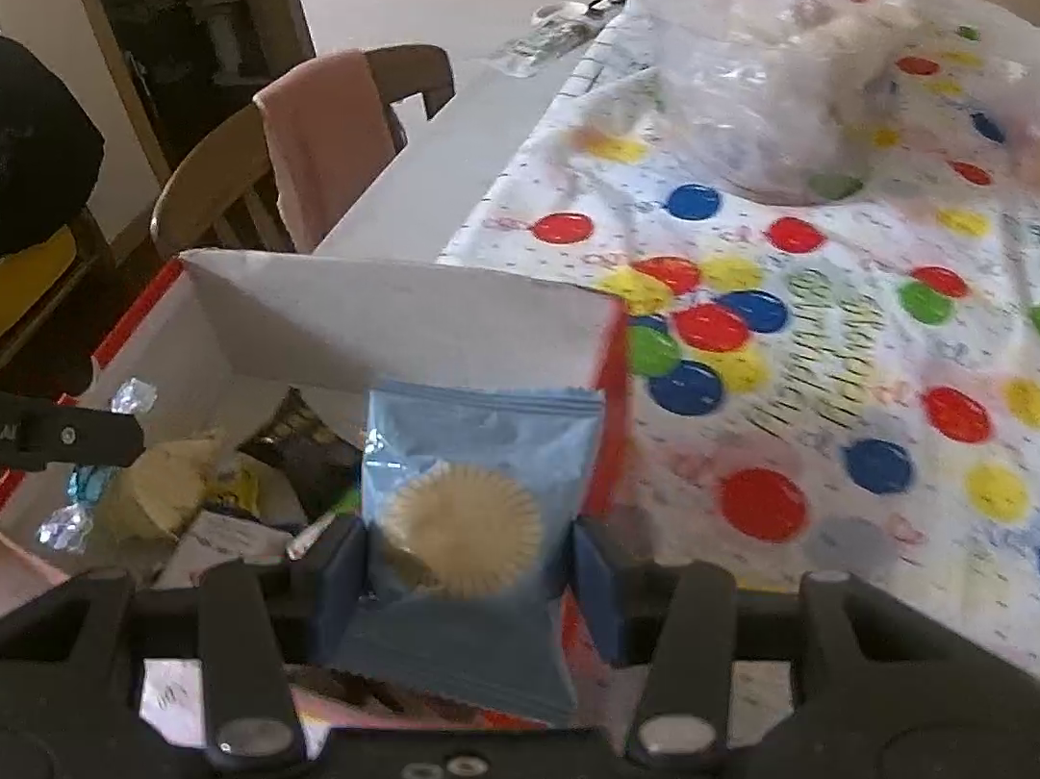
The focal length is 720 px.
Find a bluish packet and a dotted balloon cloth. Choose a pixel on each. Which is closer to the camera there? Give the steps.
Bluish packet: pixel (461, 622), depth ~ 13.3 cm
Dotted balloon cloth: pixel (952, 391), depth ~ 37.5 cm
Depths: 13.3 < 37.5
Answer: bluish packet
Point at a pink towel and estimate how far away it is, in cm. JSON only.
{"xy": [327, 127], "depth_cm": 80.7}
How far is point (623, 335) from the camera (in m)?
0.33
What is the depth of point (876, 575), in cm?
31.2
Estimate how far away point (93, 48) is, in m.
1.77
